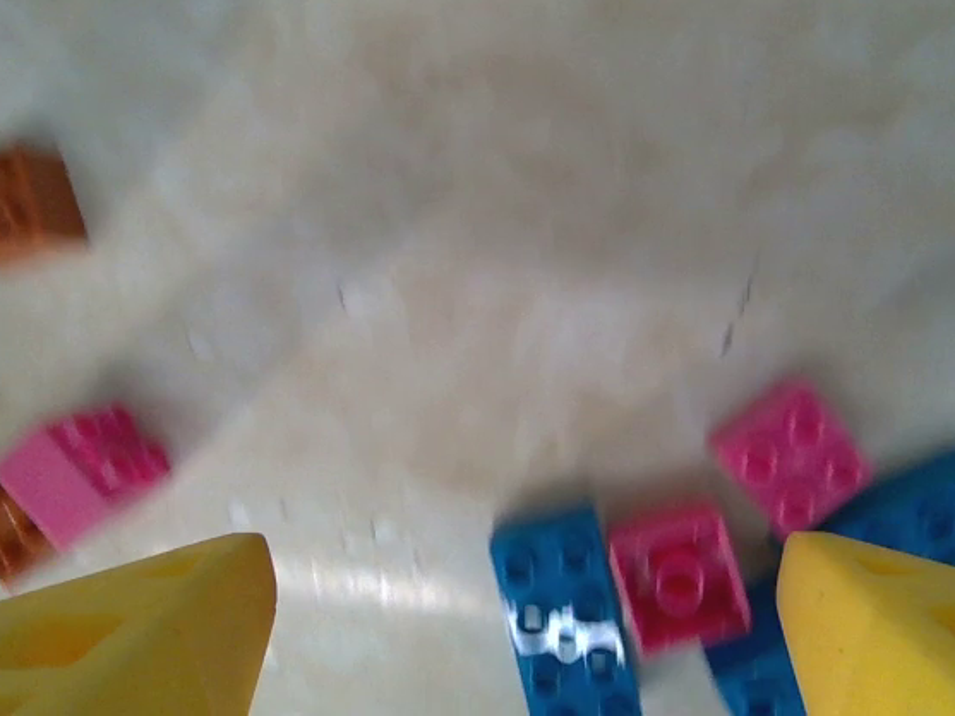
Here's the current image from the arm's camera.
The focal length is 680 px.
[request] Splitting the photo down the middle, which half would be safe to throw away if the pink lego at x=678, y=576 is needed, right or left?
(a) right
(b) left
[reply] b
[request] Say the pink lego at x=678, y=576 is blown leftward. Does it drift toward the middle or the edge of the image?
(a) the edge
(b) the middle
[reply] b
